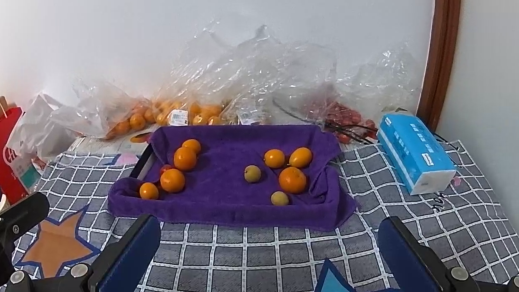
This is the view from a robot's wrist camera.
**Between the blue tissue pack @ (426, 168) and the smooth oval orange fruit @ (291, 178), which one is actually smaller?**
smooth oval orange fruit

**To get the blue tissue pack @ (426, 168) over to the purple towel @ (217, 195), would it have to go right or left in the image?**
left

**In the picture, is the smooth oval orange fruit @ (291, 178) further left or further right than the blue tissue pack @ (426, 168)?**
left

